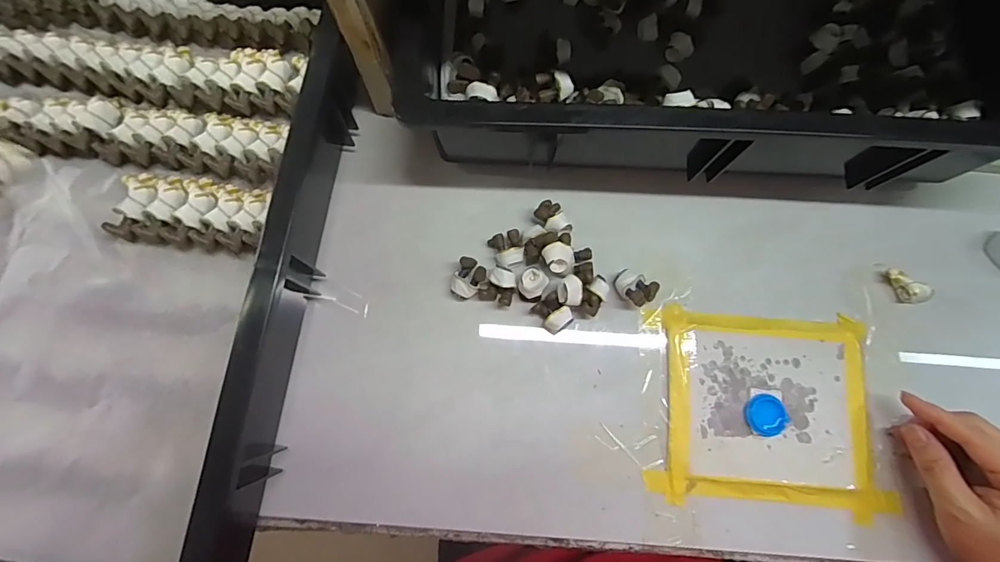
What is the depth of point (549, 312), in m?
0.34
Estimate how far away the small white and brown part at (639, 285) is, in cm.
35.8
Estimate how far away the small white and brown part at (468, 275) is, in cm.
35.7
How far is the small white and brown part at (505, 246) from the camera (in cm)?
36.2
